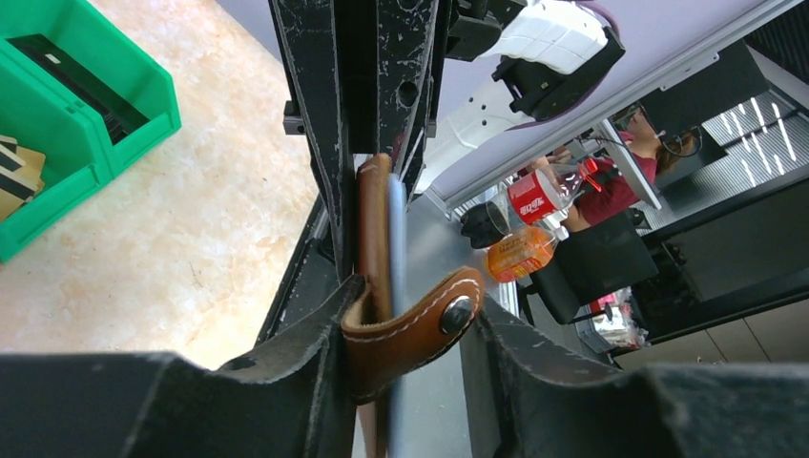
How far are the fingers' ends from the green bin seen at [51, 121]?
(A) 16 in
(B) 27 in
(A)
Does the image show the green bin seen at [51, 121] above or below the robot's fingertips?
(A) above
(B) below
(A)
